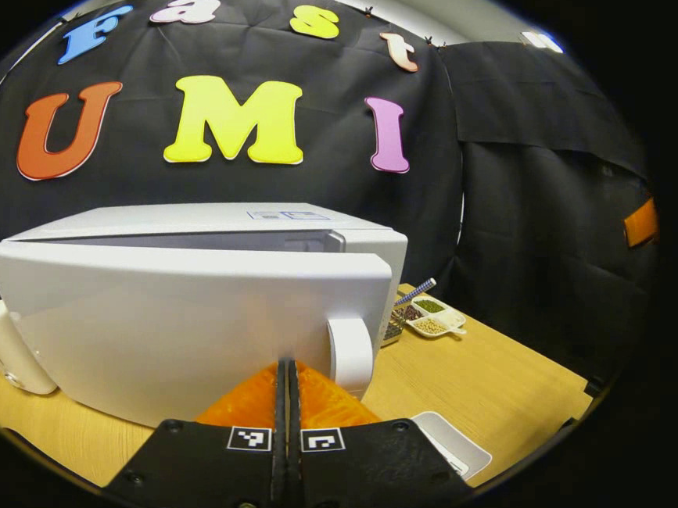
Let me know the depth of the white door handle near (350, 355).
0.121 metres
Tell me the distance between the camera and the microwave door near (188, 321).
0.111 metres
Which one's nearer, point (261, 240) or point (111, 175)?
Point (261, 240)
